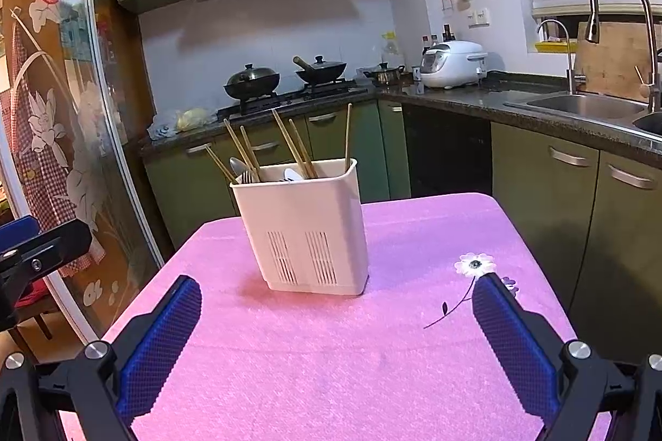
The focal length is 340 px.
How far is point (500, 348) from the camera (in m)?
0.09
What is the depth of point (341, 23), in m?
2.09
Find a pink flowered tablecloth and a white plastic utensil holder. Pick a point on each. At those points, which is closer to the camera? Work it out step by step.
Pink flowered tablecloth: at (336, 372), depth ≈ 29.0 cm
White plastic utensil holder: at (306, 229), depth ≈ 37.2 cm
Comparison: 29.0 < 37.2
Answer: pink flowered tablecloth
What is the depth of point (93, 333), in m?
0.69
